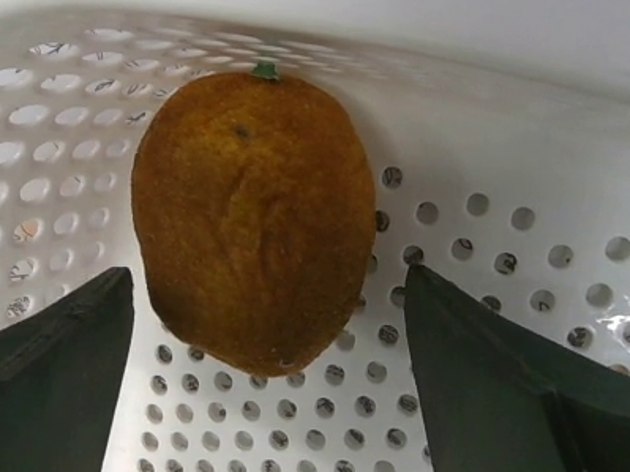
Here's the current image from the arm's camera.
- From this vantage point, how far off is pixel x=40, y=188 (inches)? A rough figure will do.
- It's about 6 inches away.
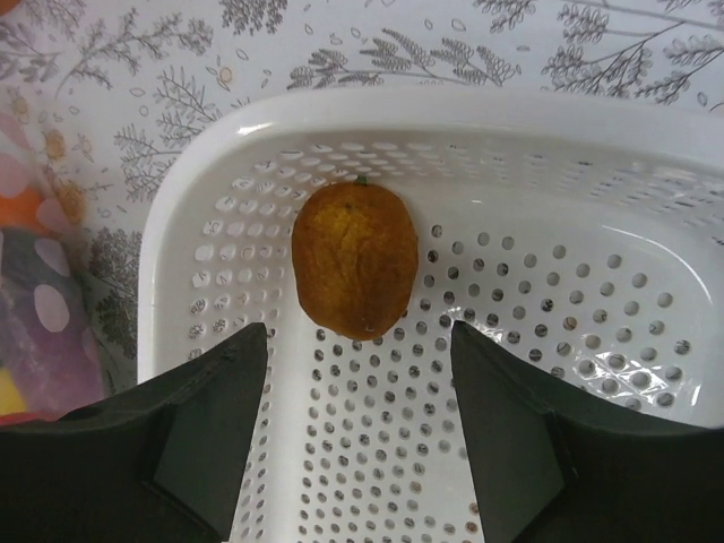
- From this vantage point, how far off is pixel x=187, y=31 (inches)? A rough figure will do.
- It's about 9 inches away.
